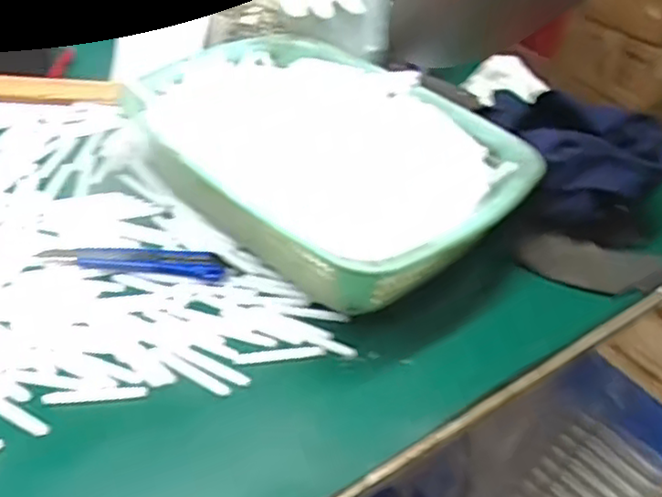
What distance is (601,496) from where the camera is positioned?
2.344ft

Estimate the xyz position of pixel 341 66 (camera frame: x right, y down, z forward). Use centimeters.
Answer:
(1.0, -16.2, 61.4)

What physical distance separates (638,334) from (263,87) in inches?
43.94

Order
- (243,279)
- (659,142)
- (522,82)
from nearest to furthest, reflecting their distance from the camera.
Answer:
(243,279), (659,142), (522,82)

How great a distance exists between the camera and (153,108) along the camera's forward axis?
1.775ft

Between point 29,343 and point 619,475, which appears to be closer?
point 29,343

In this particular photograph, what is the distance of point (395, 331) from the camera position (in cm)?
48.4

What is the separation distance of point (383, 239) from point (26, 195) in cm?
29.1

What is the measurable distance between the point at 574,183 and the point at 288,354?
0.26 metres

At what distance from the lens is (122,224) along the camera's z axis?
1.742 feet

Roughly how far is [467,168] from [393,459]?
23.8 cm

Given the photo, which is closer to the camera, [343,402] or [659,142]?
[343,402]

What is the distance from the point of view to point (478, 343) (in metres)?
0.49

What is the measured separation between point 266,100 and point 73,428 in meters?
0.30

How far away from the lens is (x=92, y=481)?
0.37m

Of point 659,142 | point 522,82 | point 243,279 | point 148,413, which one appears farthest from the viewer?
point 522,82

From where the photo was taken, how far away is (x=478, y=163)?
0.54 metres

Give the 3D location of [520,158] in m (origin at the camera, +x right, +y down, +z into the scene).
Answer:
(0.144, -0.068, 0.530)

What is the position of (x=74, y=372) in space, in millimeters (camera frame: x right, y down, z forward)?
(-162, 78, 426)

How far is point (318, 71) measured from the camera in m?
0.60

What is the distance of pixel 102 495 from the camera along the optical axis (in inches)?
14.52

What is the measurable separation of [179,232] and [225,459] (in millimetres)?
201

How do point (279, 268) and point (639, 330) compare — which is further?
point (639, 330)
